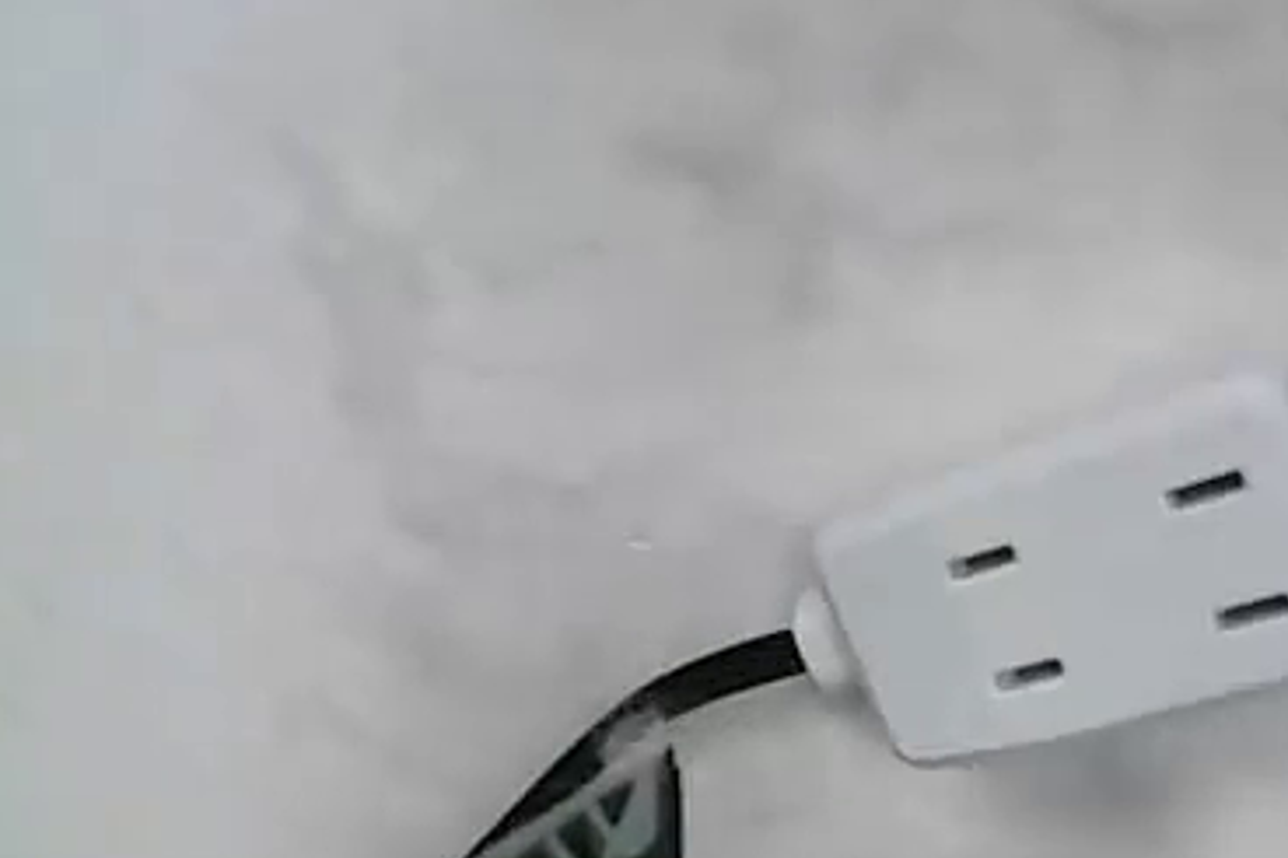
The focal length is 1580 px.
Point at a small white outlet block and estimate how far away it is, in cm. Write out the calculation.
Pixel: (1093, 572)
Edge pixels: (1038, 446), (1129, 718)
Apparent size = sqrt((1129 - 1038)^2 + (718 - 446)^2) = 287 px
Actual size: about 2.6 cm
Distance = focal length * actual size / apparent size = 1580 * 2.6 / 287 = 14.3 cm
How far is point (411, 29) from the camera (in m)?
0.18
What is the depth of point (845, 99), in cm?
16.0
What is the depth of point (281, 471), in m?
0.20
